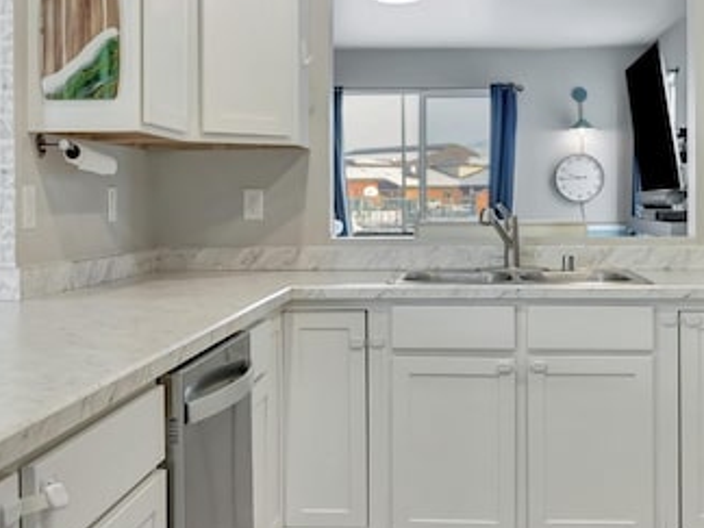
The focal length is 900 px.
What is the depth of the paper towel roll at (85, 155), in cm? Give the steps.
Edge pixels: (59, 148), (117, 170)
Real size: about 17.5 cm
Size in the image = sqrt((117 - 59)^2 + (170 - 148)^2) = 62 px
Depth = focal length * real size / size in the image = 900 * 17.5 / 62 = 254.0 cm
